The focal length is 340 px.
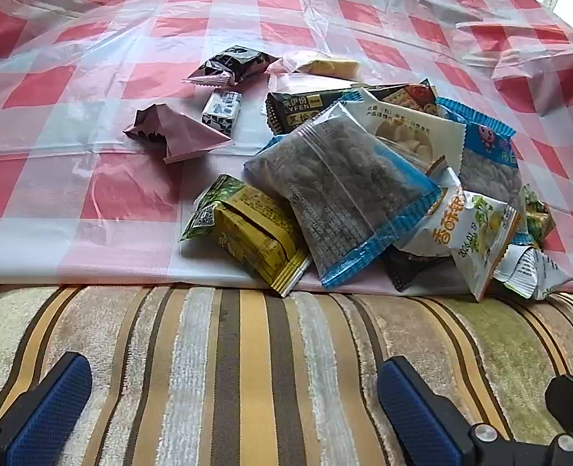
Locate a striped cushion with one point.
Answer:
(241,403)

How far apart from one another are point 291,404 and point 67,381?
0.222 ft

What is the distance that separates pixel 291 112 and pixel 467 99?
261 millimetres

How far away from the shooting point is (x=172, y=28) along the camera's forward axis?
296 mm

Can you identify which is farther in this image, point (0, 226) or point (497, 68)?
point (497, 68)

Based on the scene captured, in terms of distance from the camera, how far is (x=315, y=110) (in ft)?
0.683

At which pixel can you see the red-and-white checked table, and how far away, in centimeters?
(30,97), 21.0 centimeters

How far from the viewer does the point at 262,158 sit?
0.183 meters

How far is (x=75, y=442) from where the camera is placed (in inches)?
2.78

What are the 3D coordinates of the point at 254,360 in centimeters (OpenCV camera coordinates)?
(-1.0, 4.1, 10.6)

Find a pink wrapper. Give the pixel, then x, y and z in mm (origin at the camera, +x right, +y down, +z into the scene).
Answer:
(175, 130), at (-60, -58, 178)

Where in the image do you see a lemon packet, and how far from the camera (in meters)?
(471, 230), 0.159 meters

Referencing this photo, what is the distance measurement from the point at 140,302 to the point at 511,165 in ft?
0.827

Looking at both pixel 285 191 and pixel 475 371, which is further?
pixel 285 191

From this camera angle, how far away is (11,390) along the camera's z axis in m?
0.081

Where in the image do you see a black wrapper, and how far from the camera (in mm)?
[233, 65], 234 mm

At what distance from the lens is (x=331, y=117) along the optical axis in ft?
0.550

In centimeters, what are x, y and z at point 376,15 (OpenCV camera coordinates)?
(13.8, -30.6, 40.3)

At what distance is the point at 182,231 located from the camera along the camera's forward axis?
172 mm

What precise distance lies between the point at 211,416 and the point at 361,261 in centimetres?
10.8

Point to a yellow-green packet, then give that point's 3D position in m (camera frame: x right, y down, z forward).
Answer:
(249, 228), at (-0.017, -0.002, 0.158)

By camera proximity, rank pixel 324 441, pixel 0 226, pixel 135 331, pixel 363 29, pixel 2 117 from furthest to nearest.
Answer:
pixel 363 29 → pixel 2 117 → pixel 0 226 → pixel 135 331 → pixel 324 441

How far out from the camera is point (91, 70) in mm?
237
